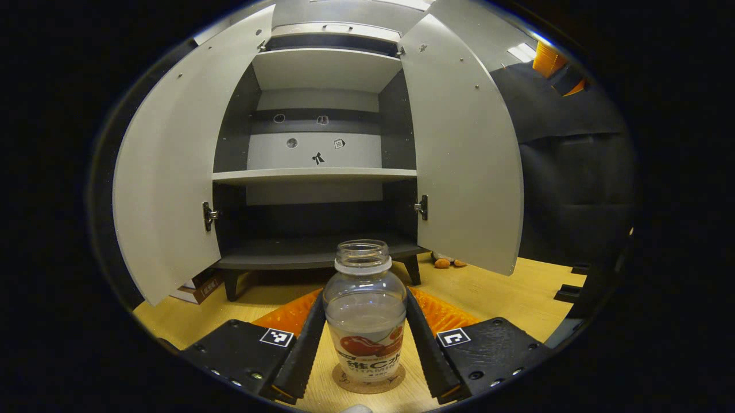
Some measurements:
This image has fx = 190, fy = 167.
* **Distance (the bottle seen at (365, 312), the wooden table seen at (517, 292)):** 0.455 m
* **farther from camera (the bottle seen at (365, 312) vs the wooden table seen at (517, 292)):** the wooden table
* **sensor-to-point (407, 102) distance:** 0.413 m
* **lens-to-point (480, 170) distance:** 0.241 m
